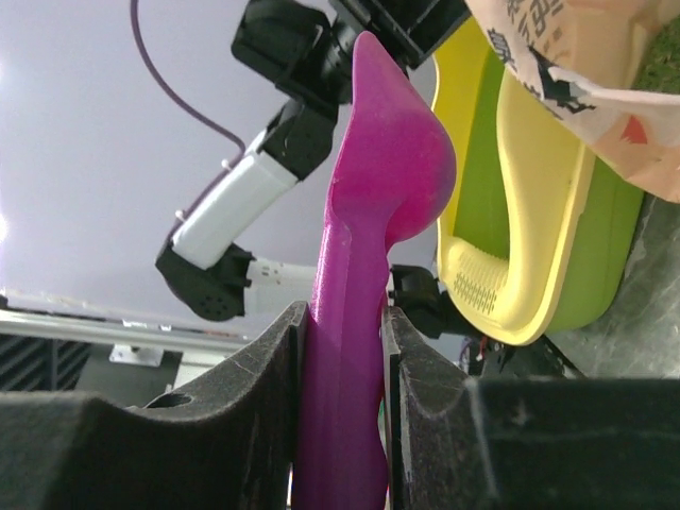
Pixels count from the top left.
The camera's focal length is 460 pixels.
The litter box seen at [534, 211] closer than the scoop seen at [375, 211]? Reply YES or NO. NO
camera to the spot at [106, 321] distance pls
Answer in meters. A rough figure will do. 1.02 m
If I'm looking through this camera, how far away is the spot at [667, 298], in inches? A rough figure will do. 13 in
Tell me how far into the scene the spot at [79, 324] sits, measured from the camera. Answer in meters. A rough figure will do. 0.95 m
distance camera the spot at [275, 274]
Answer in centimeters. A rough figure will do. 60 cm
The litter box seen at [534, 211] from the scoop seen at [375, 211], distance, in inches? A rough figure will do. 10 in
